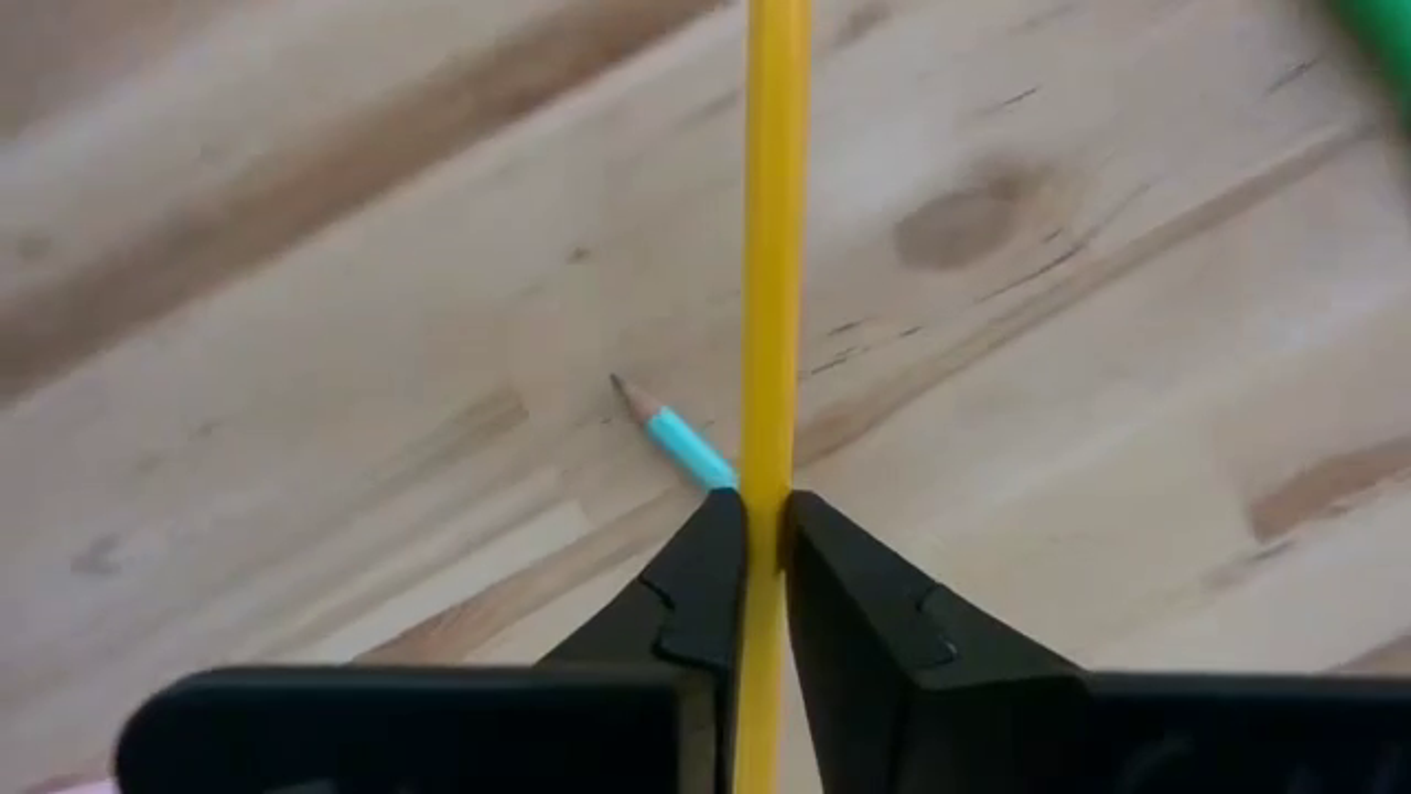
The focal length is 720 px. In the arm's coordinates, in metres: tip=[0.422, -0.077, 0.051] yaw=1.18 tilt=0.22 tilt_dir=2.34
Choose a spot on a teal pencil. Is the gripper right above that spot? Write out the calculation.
Teal pencil: at (677, 440)
Going straight down, the gripper lands at: (732, 447)
Error right in the picture ~ -0.013 m
Error up in the picture ~ 0.003 m
Picture right, in the arm's axes = (cos(yaw), sin(yaw)) = (cos(1.18), sin(1.18)) = (0.381, 0.925)
Picture up, in the arm's axes = (-sin(yaw), cos(yaw)) = (-0.925, 0.381)
Move = error right * picture right + error up * picture up = -0.013 * (0.381, 0.925) + 0.003 * (-0.925, 0.381) = (-0.008, -0.011) m
Target = tip + move = (0.422, -0.077) + (-0.008, -0.011) = (0.414, -0.088) m
Distance to move = sqrt((-0.008)**2 + (-0.011)**2) = 0.014 m
Lined up (within 0.02 m)? 0.014 < 0.02, so yes
